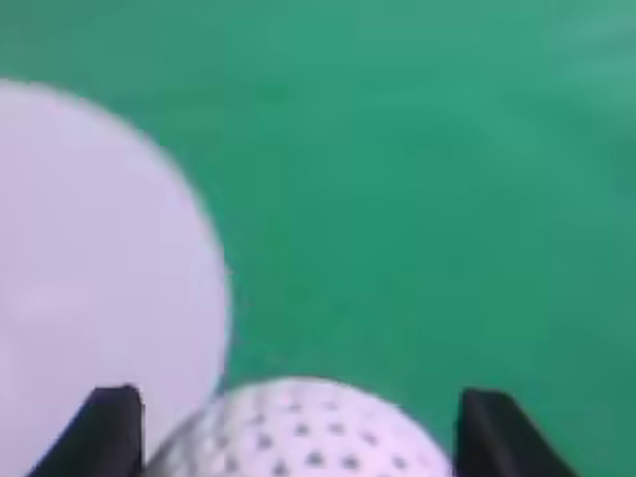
pixel (53,138)/pixel (334,473) closer to camera:
Pixel (334,473).
camera depth of pixel (435,451):
10.6 centimetres.
sensor-to-pixel (152,397) distance:
25.7 centimetres.
measured depth of pixel (190,37):
26.5 centimetres.
pixel (505,372) camera depth:
25.9 centimetres.
pixel (358,279) distance from lens:
26.1 centimetres.
line length pixel (53,138) to pixel (190,37):
4.5 centimetres.
